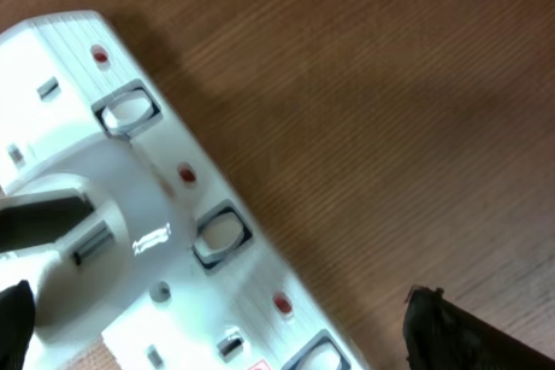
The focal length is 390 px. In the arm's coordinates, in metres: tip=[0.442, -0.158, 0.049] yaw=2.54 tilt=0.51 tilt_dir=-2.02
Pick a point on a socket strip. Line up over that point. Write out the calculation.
Socket strip: at (228, 322)
Spot straight below the gripper: (229, 278)
Error right in the image ≈ -0.001 m
Error up in the image ≈ -0.014 m
Image right, in the arm's axes = (cos(yaw), sin(yaw)) = (cos(2.54), sin(2.54)) = (-0.824, 0.566)
Image up, in the arm's axes = (-sin(yaw), cos(yaw)) = (-0.566, -0.824)
Move = error right × image right + error up × image up = -0.001 × (-0.824, 0.566) + (-0.014) × (-0.566, -0.824) = (0.009, 0.011) m
New position = tip + move = (0.442, -0.158) + (0.009, 0.011) = (0.451, -0.147) m
Length of the move = √(0.009² + 0.011²) = 0.014 m
Already lined up (within 0.02 m)? 0.014 < 0.02, so yes
